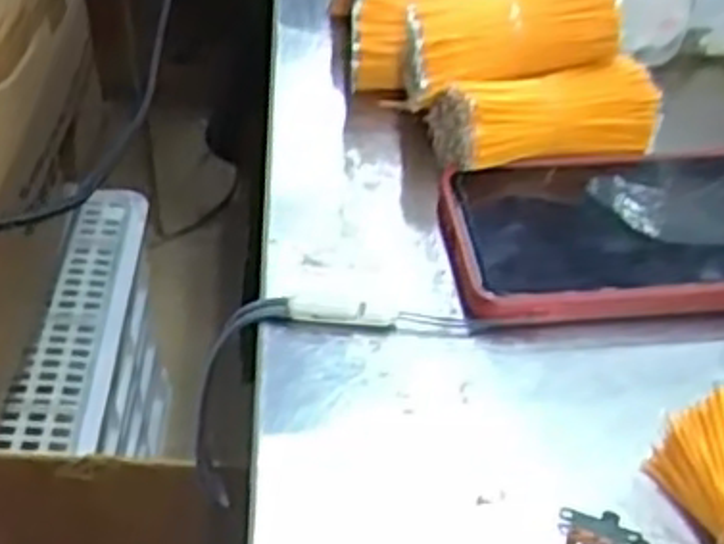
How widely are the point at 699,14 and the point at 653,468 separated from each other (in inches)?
9.41

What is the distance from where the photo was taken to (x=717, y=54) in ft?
1.652

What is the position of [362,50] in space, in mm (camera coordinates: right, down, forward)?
(0, -94, 467)

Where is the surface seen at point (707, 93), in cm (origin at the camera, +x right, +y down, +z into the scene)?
(16.0, -8.3, 51.8)

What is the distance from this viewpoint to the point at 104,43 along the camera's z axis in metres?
1.285

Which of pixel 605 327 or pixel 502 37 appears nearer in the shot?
pixel 605 327

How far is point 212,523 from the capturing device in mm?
760

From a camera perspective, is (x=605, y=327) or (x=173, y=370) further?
(x=173, y=370)

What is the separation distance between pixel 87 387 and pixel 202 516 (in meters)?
0.225

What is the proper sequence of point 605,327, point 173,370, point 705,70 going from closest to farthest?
1. point 605,327
2. point 705,70
3. point 173,370

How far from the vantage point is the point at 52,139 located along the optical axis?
0.911m

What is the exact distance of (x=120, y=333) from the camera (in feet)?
3.420

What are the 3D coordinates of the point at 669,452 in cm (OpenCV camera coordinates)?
(9.0, 5.3, 32.2)

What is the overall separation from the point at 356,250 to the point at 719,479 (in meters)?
0.157

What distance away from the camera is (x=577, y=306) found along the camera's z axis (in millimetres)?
372

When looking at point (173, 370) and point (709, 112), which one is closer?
point (709, 112)

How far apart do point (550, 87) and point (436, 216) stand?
0.226 feet

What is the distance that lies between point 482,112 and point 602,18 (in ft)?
0.207

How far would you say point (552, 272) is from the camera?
379mm

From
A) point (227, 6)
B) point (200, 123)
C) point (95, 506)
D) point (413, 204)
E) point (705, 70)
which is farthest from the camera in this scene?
point (200, 123)

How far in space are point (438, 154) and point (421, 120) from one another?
2.2 centimetres

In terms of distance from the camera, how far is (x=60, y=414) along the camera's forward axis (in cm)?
90.1

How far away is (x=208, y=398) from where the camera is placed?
40.8 centimetres
